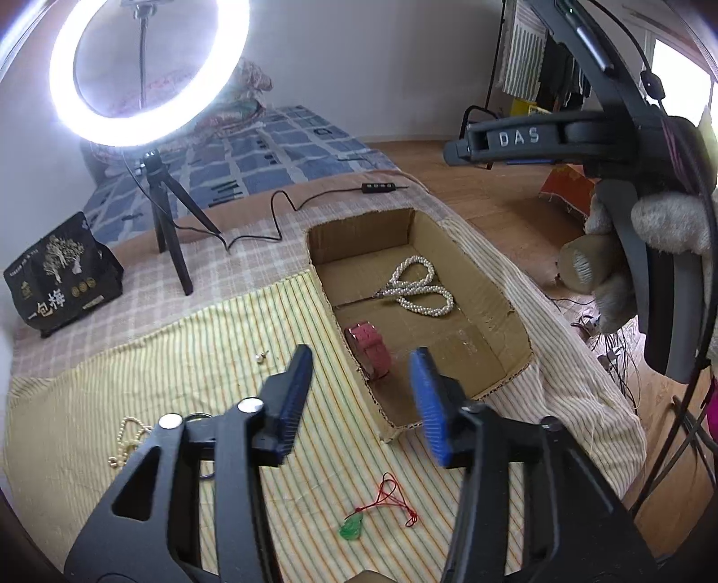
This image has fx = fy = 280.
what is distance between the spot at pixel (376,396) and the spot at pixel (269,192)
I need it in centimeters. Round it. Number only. 45
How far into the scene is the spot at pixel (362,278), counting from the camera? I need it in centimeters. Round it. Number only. 36
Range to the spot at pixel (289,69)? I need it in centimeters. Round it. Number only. 113
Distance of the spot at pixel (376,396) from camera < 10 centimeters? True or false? false
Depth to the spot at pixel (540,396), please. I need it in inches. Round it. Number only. 10
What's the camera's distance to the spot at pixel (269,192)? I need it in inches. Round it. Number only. 20
